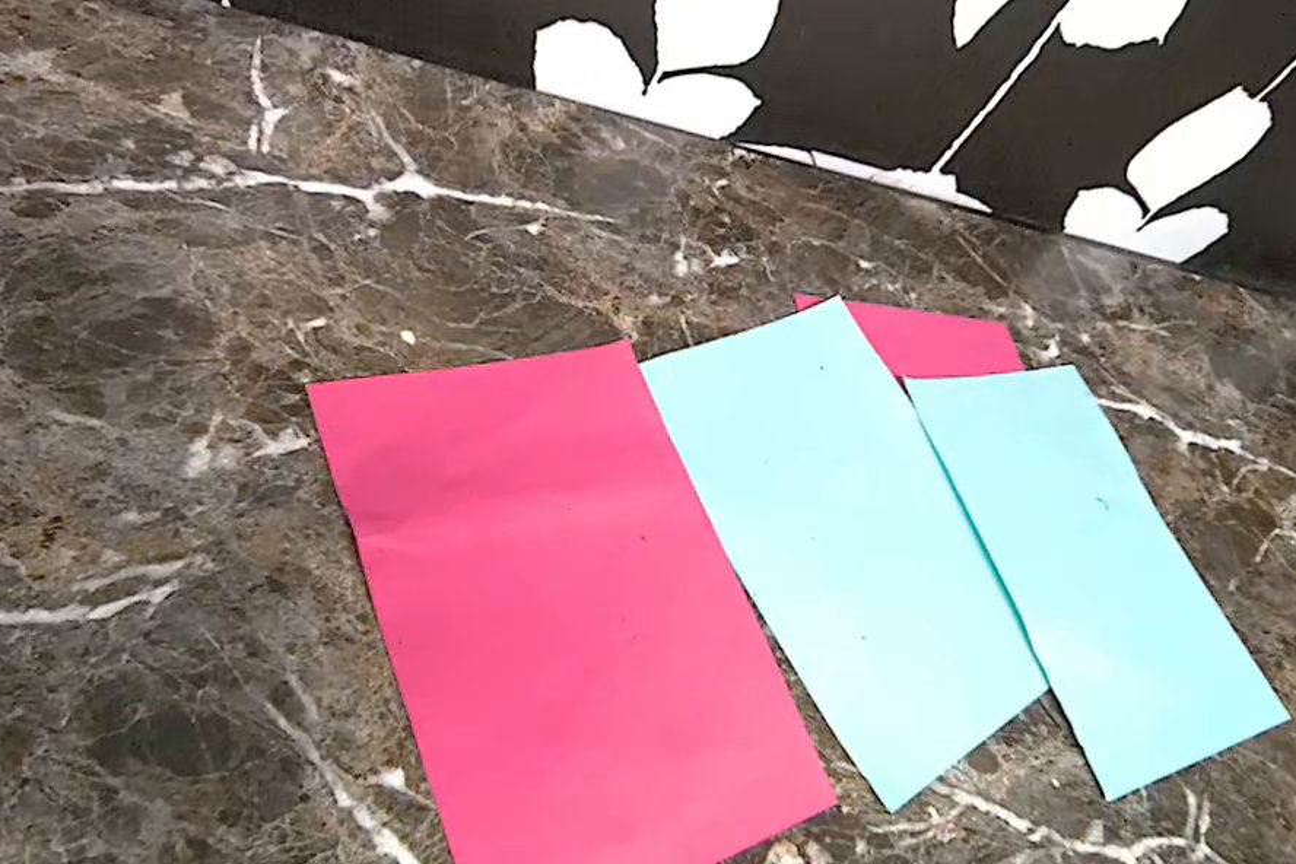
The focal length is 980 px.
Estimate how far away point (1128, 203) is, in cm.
70.0
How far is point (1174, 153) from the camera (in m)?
0.667
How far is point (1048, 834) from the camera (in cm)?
41.2
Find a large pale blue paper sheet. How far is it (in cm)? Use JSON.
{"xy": [799, 438], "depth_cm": 47.2}
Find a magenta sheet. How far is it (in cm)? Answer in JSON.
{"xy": [613, 742], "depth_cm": 35.5}
